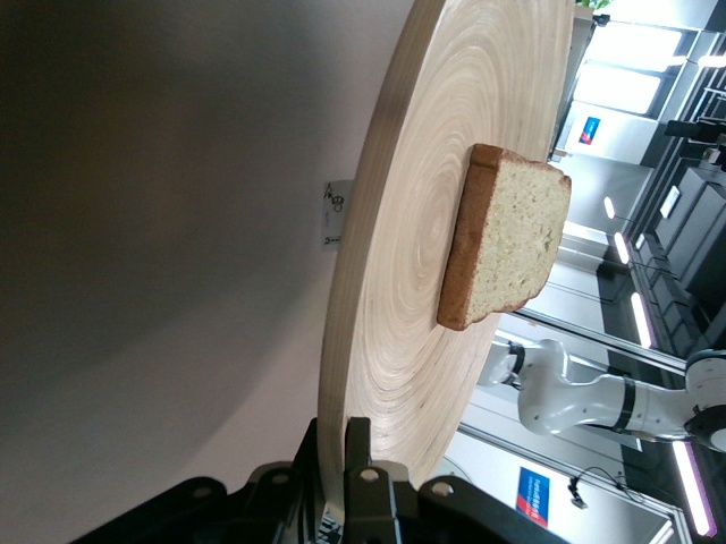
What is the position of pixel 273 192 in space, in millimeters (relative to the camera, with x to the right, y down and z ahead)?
(-60, -55, 285)

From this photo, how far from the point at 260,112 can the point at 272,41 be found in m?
0.037

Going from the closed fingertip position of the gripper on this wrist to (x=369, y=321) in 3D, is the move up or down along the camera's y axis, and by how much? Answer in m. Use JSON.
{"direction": "up", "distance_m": 0.045}

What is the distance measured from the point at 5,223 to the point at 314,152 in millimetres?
212

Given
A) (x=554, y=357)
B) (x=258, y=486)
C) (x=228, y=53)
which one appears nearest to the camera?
(x=258, y=486)

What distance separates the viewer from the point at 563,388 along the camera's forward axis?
96.1 cm

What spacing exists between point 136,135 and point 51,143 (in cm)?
3.5

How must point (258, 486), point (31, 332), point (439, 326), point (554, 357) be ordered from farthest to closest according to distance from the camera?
point (554, 357)
point (439, 326)
point (31, 332)
point (258, 486)

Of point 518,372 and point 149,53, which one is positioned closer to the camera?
point 149,53

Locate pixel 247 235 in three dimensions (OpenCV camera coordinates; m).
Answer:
(-0.074, -0.026, 0.273)

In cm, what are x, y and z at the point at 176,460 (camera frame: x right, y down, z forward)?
(-12.1, 11.7, 27.7)

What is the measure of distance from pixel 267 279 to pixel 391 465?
0.202 metres

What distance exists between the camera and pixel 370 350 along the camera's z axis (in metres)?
0.177

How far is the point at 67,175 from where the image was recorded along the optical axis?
0.497 ft

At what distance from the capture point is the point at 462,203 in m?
0.234

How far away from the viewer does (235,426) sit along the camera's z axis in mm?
343

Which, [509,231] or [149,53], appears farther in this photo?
[509,231]

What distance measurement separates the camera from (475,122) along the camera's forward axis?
0.721 feet

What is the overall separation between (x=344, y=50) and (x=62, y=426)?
0.282m

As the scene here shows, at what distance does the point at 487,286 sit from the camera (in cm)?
25.7

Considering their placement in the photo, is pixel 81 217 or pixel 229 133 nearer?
pixel 81 217

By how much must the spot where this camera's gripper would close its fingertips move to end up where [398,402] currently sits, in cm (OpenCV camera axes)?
(2.7, 0.3, 6.4)

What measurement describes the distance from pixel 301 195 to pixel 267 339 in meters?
0.116

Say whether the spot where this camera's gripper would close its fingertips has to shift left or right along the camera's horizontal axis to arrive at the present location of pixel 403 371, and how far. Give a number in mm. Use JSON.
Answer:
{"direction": "right", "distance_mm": 29}

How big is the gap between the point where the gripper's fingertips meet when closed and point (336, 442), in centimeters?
4.0

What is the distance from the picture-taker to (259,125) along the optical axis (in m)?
0.248

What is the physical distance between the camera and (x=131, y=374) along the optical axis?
0.703ft
